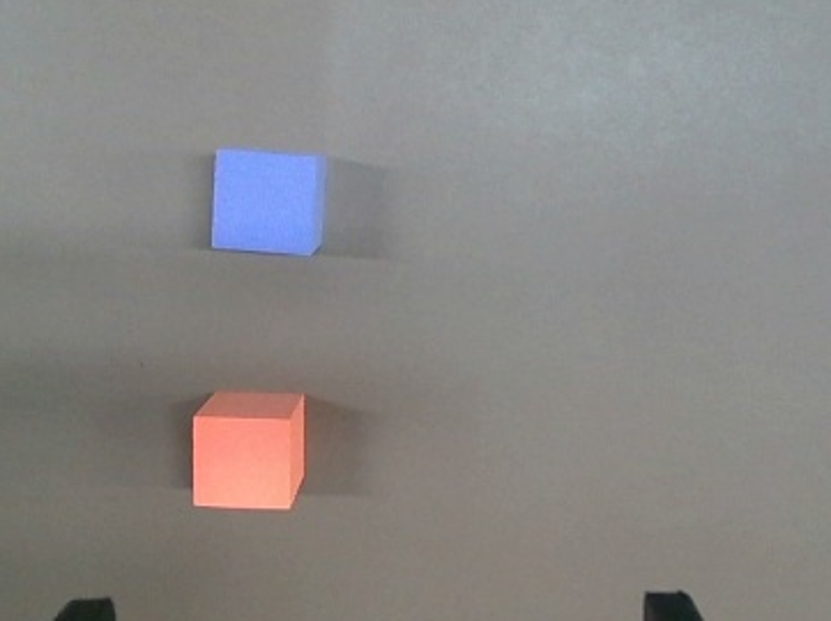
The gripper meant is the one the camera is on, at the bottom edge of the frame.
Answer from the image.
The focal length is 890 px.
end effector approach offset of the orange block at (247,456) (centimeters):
39.1
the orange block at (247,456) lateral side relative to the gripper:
left
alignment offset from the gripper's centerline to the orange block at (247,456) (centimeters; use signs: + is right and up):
(-10.7, -9.3)
